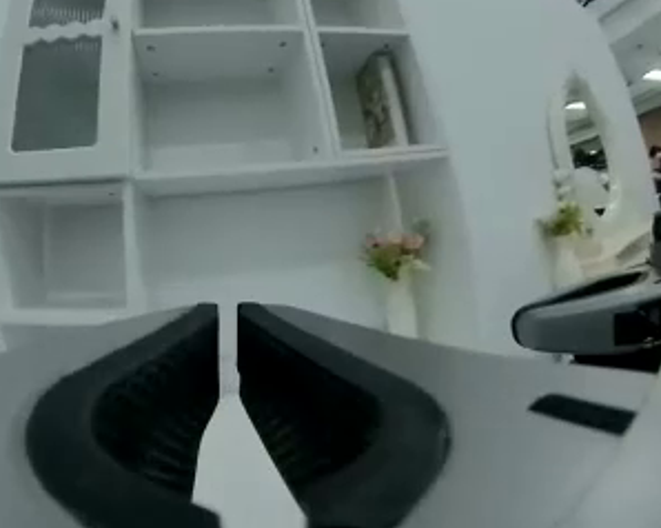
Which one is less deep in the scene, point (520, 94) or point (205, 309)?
point (205, 309)
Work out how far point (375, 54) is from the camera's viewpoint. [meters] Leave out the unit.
0.795
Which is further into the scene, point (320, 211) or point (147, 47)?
point (320, 211)
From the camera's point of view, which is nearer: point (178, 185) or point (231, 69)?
point (178, 185)
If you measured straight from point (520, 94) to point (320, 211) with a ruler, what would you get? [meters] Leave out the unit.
1.004
